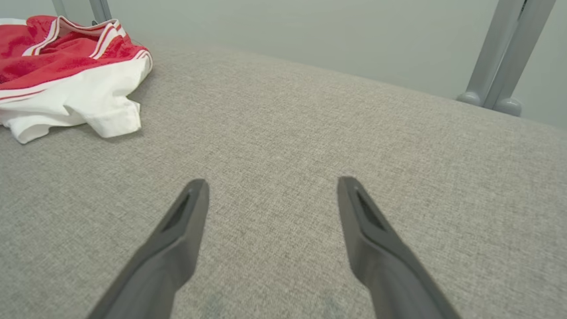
| camera-to-spot at (101,192) distance | 190 millimetres |
| depth of the spot at (35,136) | 242 millimetres |
| the spot at (286,260) depth estimate | 154 millimetres |
| the spot at (66,247) camera depth | 157 millimetres |
| Euclidean distance the spot at (35,136) to the spot at (286,260) | 226 millimetres |
| lens-to-spot at (46,224) distance | 171 millimetres |
